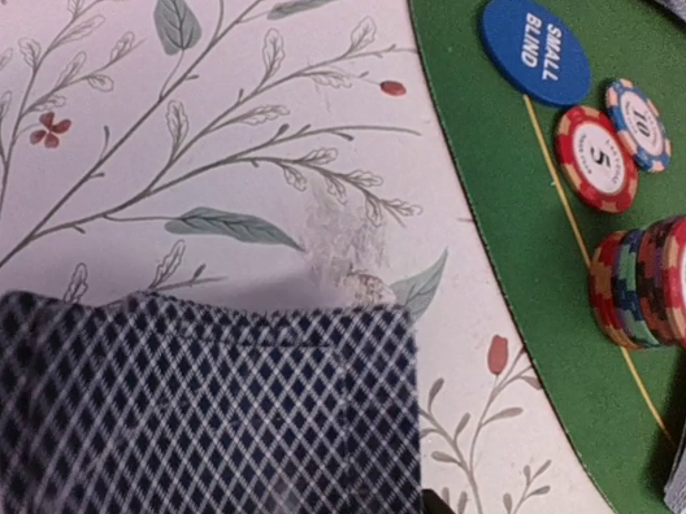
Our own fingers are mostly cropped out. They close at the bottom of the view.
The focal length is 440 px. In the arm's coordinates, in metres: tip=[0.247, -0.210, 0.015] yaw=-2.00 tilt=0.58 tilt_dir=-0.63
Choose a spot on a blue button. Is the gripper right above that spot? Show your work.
Blue button: at (537, 52)
Where the gripper would land: (294, 511)
Gap right in the picture ≈ 0.088 m
Gap up in the picture ≈ 0.137 m
Picture right, in the arm's axes = (cos(yaw), sin(yaw)) = (cos(-2.00), sin(-2.00)) = (-0.416, -0.909)
Picture up, in the arm's axes = (-sin(yaw), cos(yaw)) = (0.909, -0.416)
Move = gap right × picture right + gap up × picture up = 0.088 × (-0.416, -0.909) + 0.137 × (0.909, -0.416) = (0.088, -0.137) m
Goal = tip + move = (0.247, -0.210) + (0.088, -0.137) = (0.335, -0.347) m
Length of the move = √(0.088² + (-0.137)²) = 0.163 m
Lined up (within 0.02 m)? 0.163 ≥ 0.02, so no
